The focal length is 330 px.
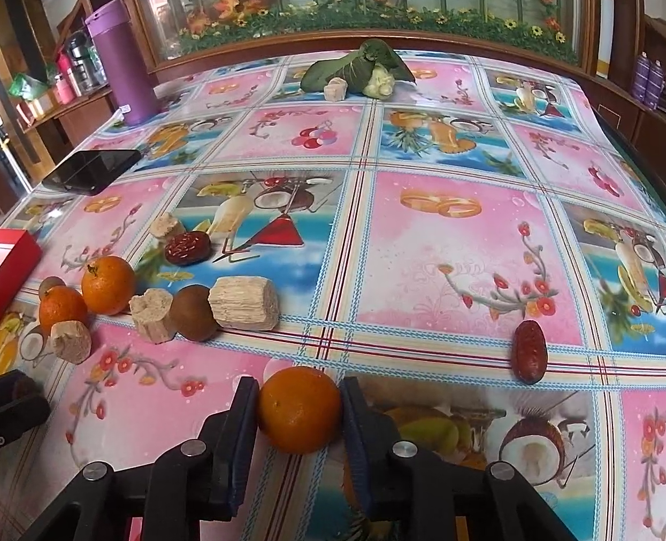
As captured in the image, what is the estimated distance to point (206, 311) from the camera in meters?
0.139

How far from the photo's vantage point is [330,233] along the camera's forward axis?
0.631 feet

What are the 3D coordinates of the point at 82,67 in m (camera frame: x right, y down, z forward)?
(-1.277, -1.154, 1.122)

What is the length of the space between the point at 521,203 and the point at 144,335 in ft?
0.825

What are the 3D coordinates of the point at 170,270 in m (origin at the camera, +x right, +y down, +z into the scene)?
(-0.098, -0.001, 0.183)

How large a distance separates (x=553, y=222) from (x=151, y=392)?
266 millimetres

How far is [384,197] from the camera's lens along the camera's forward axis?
0.213m

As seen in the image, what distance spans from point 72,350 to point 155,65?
60.08 inches

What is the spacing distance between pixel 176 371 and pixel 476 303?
0.493ft

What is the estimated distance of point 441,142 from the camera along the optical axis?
10.53 inches

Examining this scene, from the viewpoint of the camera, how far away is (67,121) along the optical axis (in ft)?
3.754

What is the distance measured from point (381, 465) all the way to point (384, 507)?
1.2 cm

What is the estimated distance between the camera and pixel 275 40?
100.5cm

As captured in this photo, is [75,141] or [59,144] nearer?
[75,141]

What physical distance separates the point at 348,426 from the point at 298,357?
0.173 ft

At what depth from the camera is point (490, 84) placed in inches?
14.41

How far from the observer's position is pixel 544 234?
18.5 cm

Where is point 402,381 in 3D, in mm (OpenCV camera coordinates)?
(30, 46, 130)

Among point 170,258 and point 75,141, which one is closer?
point 170,258

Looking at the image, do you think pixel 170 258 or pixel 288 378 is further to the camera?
pixel 170 258

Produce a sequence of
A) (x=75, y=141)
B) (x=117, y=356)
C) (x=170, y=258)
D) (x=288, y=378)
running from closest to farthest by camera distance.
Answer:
1. (x=288, y=378)
2. (x=117, y=356)
3. (x=170, y=258)
4. (x=75, y=141)

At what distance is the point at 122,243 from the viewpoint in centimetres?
20.9

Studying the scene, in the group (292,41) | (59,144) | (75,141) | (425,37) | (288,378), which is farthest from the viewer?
(59,144)
